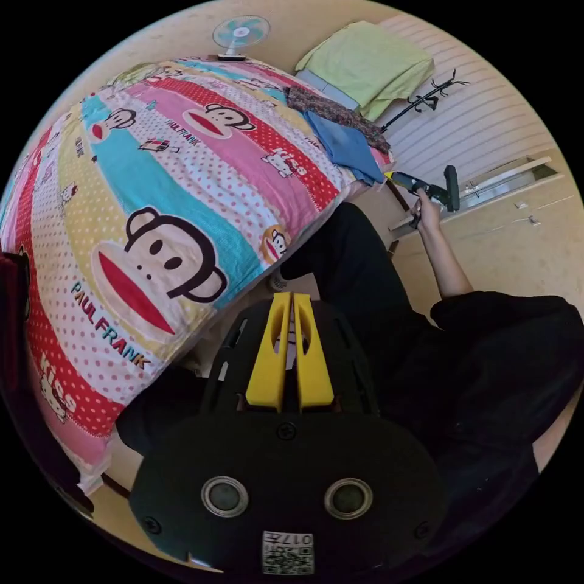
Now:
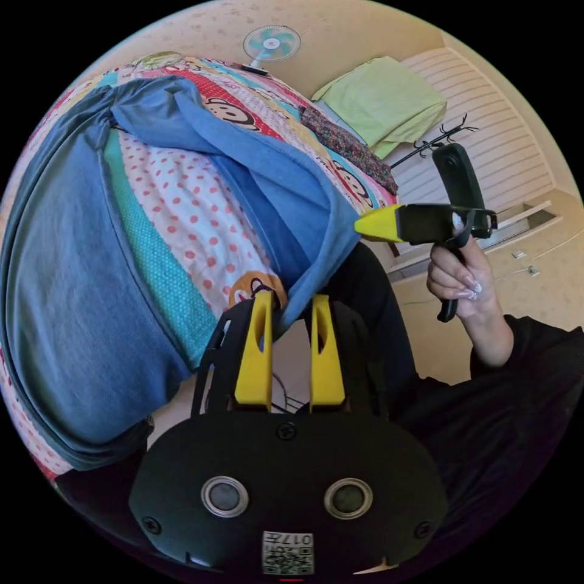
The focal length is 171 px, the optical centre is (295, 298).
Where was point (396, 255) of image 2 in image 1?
[406, 209]
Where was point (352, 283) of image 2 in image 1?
[343, 231]
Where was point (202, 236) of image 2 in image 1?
[240, 213]
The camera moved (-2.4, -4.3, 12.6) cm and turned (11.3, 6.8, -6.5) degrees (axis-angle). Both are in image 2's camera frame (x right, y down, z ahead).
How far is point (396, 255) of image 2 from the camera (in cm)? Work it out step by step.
Same point in image 1: (406, 209)
Lens distortion: too large to triangulate
Depth by eye ≈ 206.9 cm
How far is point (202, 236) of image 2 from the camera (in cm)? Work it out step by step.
Same point in image 1: (240, 213)
Lens distortion: too large to triangulate
Depth by eye ≈ 12.8 cm
